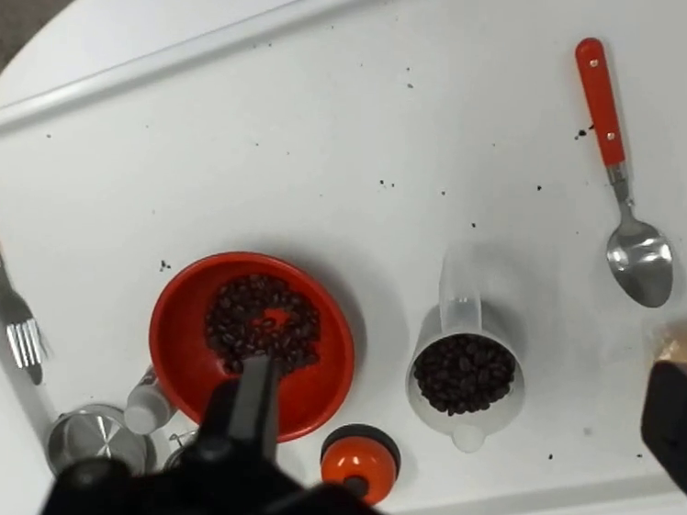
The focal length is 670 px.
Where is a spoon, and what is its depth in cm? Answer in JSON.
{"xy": [639, 256], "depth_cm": 48.7}
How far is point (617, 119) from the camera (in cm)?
46.9
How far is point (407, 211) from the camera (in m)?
0.52
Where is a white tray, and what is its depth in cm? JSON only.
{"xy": [255, 141], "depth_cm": 51.8}
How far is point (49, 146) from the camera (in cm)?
54.6
